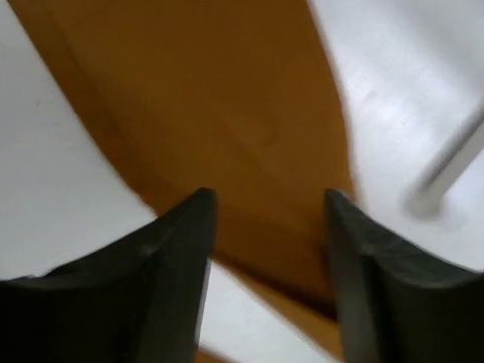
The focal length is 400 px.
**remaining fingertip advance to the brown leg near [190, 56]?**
About 13.6 centimeters along the axis.

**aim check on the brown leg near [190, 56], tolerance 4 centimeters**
no

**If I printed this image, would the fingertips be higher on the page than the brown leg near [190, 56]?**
No.

